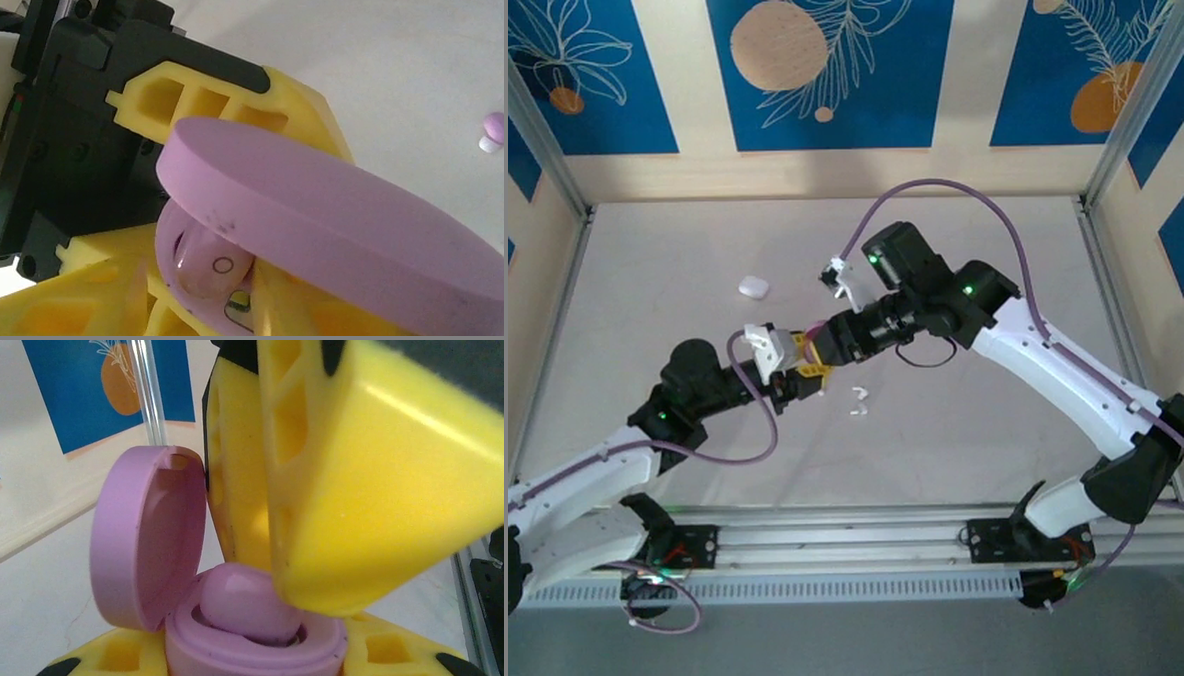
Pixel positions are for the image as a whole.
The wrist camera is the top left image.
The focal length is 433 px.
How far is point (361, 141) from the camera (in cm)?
34.5
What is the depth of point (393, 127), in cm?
33.2
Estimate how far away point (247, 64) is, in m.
0.096
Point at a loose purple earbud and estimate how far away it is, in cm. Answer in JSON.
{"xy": [497, 127], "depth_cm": 29.0}
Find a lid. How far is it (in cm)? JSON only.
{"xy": [340, 229], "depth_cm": 5.4}
